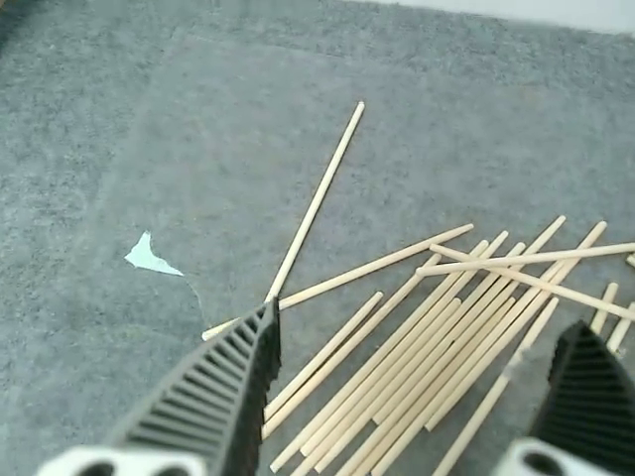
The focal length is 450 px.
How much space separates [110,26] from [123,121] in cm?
7.4

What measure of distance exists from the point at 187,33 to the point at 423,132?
6.33 inches

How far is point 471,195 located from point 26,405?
0.268 metres

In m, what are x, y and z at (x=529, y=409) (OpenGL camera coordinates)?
(0.121, -0.097, -0.250)

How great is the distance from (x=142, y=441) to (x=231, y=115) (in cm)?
22.0

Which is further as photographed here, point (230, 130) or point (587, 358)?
point (230, 130)

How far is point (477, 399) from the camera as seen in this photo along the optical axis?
9.71 inches

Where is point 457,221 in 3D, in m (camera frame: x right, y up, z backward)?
(0.090, 0.007, -0.274)

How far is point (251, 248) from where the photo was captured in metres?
0.252

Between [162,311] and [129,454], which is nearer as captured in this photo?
[129,454]

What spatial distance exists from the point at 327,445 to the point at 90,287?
5.73 inches

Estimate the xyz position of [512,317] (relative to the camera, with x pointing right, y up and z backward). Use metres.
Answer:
(0.117, -0.049, -0.262)

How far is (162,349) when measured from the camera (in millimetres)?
231

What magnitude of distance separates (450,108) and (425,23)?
0.067 m

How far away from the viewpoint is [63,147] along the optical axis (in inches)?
10.02

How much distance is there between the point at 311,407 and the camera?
23.1 centimetres

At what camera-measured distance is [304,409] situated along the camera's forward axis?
0.756 feet

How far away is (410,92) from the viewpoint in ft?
0.971

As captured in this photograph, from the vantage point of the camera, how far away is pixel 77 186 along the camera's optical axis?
247mm

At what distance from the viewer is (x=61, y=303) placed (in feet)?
0.757

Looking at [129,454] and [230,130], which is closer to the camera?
[129,454]
